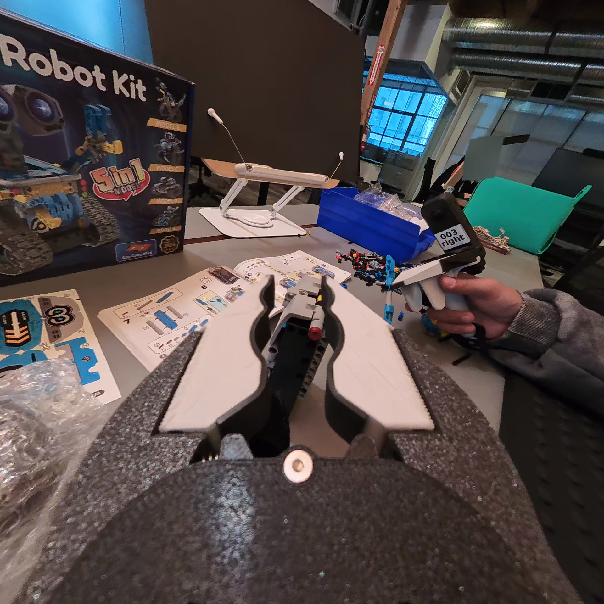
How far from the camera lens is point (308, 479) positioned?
1.99 inches

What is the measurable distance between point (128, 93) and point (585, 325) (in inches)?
22.19

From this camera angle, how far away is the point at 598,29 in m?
3.324

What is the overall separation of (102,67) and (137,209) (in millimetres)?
136

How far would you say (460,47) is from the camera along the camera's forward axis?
4703 mm

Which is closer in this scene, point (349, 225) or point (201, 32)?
point (201, 32)

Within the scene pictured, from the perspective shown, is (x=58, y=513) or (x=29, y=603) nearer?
(x=29, y=603)

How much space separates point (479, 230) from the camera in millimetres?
1230

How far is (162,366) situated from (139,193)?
0.322 metres

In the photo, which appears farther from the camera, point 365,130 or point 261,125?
point 365,130

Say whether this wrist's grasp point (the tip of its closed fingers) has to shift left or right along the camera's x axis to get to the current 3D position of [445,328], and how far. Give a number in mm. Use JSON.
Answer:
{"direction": "right", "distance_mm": 198}

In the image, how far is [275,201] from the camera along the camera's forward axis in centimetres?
330.9

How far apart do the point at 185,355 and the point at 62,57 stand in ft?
0.980

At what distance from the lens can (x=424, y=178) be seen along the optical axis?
10.131 ft

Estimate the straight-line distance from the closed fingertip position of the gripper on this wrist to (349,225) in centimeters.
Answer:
55.7

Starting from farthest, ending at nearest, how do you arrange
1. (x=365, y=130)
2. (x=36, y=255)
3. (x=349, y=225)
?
(x=365, y=130) → (x=349, y=225) → (x=36, y=255)

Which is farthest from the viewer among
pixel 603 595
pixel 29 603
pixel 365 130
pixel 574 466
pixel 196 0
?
pixel 365 130

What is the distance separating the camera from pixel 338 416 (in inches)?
2.93

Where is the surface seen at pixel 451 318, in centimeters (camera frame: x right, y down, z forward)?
(19.9, 2.2, 33.8)

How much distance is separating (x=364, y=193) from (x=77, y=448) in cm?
76.5

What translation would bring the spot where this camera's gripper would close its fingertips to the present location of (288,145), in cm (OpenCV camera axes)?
(-2.6, -28.6, 33.4)

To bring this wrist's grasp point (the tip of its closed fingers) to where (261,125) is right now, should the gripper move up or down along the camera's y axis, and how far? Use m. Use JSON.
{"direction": "up", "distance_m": 0.294}

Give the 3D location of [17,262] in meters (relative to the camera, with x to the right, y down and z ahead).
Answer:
(-0.293, -0.041, 0.261)

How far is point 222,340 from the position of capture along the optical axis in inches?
3.49

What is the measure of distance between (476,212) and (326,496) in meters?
1.620

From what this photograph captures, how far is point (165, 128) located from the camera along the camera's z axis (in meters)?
0.294

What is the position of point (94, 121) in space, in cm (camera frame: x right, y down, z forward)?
(-20.1, -17.4, 24.5)
